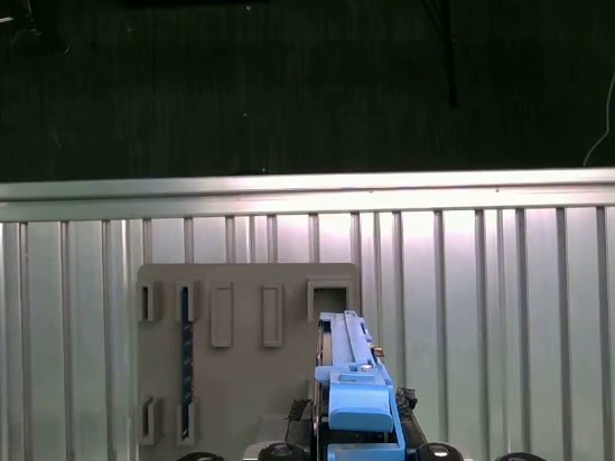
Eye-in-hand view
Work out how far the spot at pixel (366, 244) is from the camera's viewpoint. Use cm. ~42.1 centimeters
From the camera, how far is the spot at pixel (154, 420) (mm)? ~395 millimeters
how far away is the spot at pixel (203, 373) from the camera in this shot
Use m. ~0.411 meters
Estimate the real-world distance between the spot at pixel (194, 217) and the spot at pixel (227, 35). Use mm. ~986 millimeters
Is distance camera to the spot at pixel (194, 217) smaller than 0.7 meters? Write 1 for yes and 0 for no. 1
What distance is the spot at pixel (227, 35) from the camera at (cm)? ~124.4 centimeters
